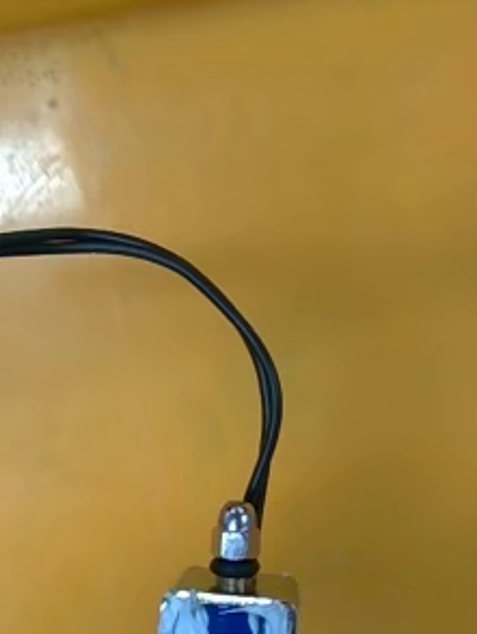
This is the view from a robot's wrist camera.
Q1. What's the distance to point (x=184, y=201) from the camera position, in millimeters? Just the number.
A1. 182

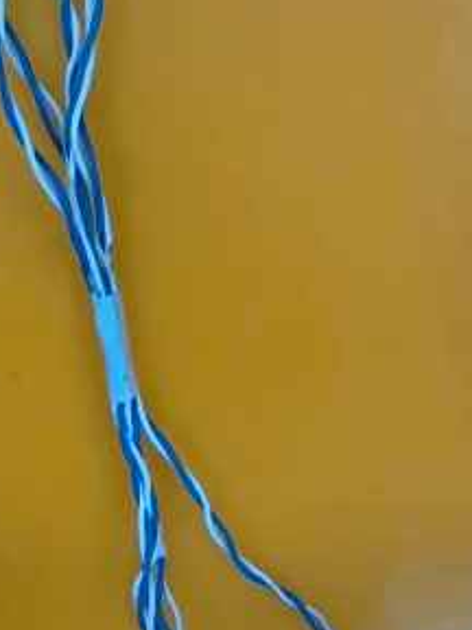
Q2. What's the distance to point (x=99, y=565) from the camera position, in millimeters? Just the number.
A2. 161

